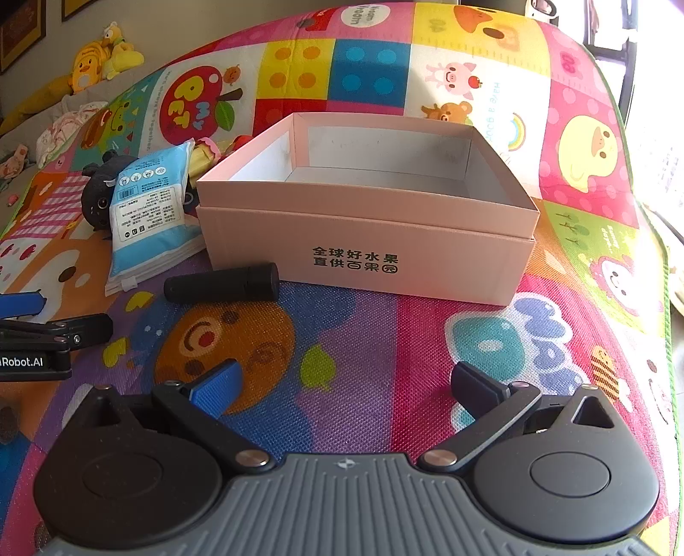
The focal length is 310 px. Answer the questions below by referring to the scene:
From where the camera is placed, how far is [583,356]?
0.156 m

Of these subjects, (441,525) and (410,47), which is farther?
(410,47)

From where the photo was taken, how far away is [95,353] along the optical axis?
15.3 cm

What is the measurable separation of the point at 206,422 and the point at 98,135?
610 millimetres

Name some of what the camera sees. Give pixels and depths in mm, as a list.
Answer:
- black cylinder (222,285): 180 mm
- blue-and-white packet (148,218): 195 mm
- open pink cardboard box (368,240): 170 mm
- black plush cat (101,193): 214 mm

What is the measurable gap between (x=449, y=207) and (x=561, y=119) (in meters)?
0.364

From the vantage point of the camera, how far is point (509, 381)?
0.147 m

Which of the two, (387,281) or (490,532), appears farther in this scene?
(387,281)

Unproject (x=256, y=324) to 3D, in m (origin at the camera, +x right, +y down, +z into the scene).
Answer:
(-0.051, 0.021, 0.177)

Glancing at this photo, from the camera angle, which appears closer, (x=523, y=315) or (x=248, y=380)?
(x=248, y=380)

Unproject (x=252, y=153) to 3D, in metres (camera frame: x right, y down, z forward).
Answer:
(-0.075, -0.107, 0.231)

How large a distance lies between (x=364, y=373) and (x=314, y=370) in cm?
2.5

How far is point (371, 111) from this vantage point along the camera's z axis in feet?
1.201

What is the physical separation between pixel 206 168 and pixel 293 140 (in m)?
0.100

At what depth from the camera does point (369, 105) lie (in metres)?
0.363

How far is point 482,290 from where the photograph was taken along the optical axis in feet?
0.592

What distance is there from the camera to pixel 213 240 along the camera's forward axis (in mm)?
190

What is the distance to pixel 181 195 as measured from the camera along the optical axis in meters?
0.210
